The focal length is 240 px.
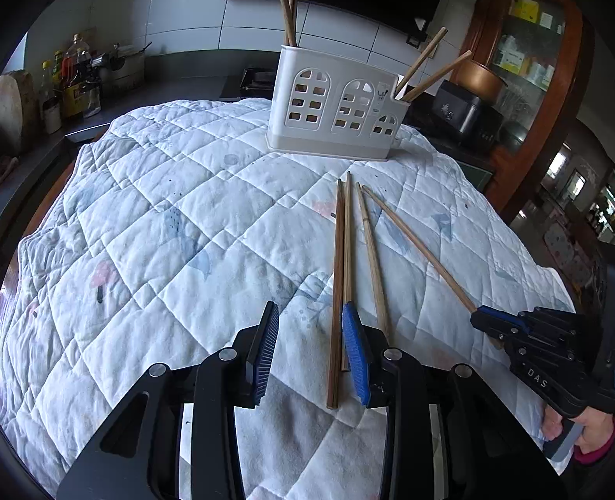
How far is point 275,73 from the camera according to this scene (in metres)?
0.653

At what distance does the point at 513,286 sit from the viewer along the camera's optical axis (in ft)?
0.750

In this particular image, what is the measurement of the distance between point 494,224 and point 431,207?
0.515ft

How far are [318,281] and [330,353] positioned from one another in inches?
2.22

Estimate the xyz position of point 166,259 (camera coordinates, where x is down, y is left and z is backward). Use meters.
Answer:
(0.008, 0.107, -0.161)

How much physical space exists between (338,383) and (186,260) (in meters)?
0.137

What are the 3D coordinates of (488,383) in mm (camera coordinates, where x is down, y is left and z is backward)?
(116, -156, -138)

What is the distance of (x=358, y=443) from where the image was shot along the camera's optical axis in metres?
0.105

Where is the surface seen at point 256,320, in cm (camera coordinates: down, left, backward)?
(4.6, 3.3, -14.8)

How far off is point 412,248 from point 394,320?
90 millimetres

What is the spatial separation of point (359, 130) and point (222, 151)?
186mm

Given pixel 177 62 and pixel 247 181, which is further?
pixel 177 62

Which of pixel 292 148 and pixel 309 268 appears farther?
pixel 292 148

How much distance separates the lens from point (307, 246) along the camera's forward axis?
0.199m

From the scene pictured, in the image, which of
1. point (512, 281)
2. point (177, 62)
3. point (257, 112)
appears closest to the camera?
point (512, 281)

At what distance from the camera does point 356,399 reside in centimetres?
12.5

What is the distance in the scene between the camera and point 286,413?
11.2 centimetres

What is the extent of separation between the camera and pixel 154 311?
0.437 feet

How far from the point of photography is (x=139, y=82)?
1.815 feet

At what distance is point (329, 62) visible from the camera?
21.2 centimetres

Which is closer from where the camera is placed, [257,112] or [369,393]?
[369,393]

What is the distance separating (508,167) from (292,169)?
41.90 inches

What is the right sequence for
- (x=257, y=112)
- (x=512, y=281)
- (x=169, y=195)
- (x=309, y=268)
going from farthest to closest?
(x=257, y=112)
(x=512, y=281)
(x=169, y=195)
(x=309, y=268)
